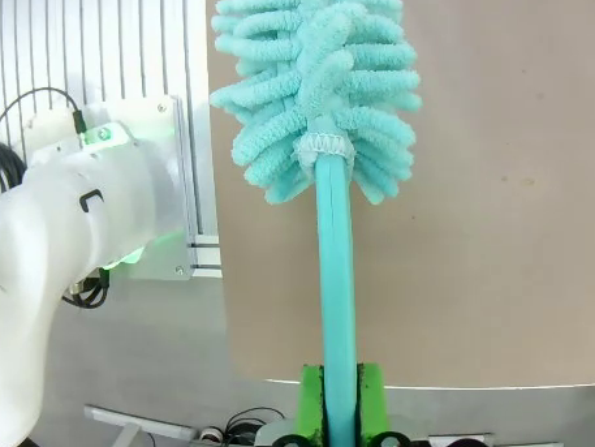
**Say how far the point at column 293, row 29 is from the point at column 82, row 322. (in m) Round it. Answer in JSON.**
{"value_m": 1.7}

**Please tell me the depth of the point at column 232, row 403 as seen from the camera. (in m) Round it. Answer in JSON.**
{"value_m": 1.6}

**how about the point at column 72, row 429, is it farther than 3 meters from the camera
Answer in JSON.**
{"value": false}

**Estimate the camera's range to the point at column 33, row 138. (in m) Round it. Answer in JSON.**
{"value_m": 0.6}

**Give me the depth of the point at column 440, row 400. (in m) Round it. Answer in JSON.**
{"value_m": 1.4}

